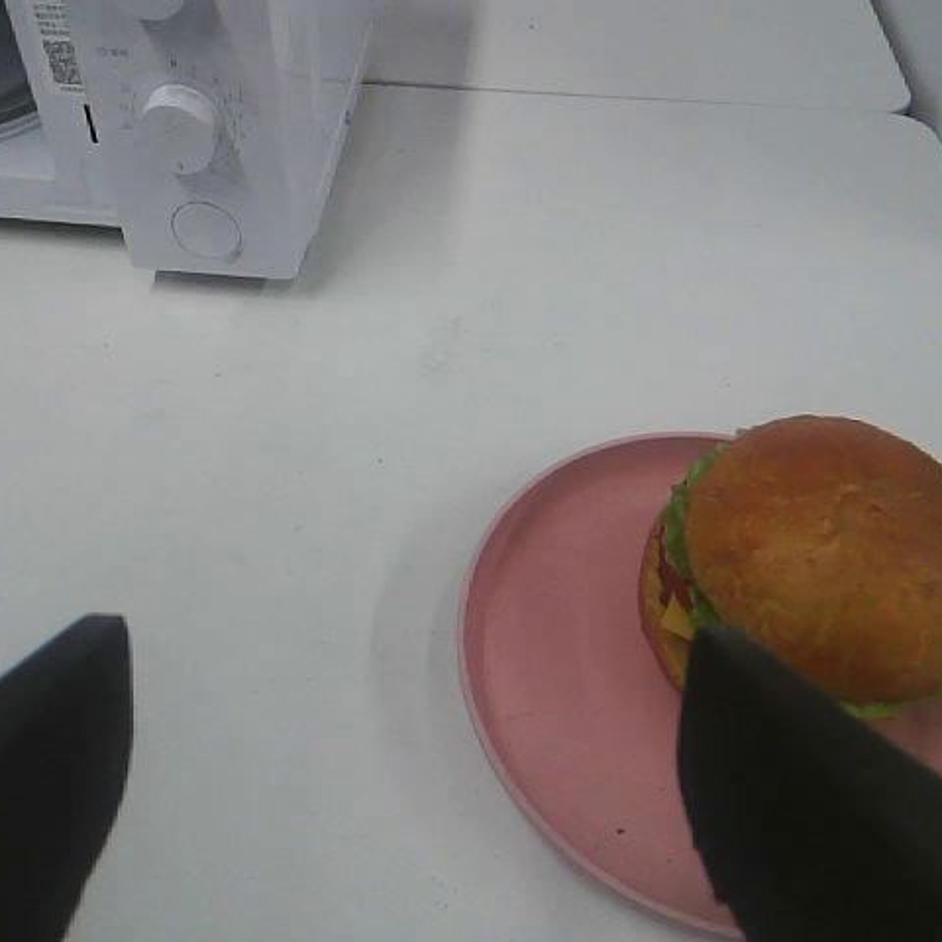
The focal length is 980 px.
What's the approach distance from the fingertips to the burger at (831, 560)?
0.158 m
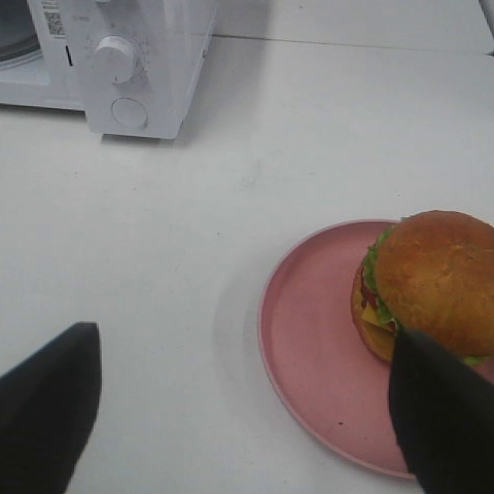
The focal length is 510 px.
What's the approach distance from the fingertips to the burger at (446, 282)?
0.167 m
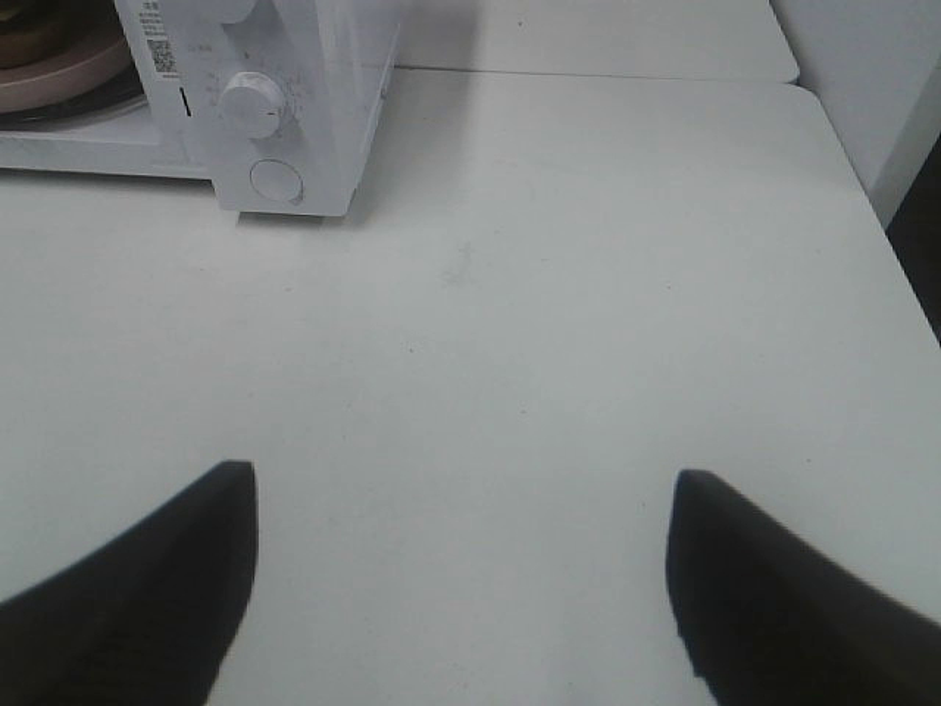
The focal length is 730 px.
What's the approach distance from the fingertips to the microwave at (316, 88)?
0.373 m
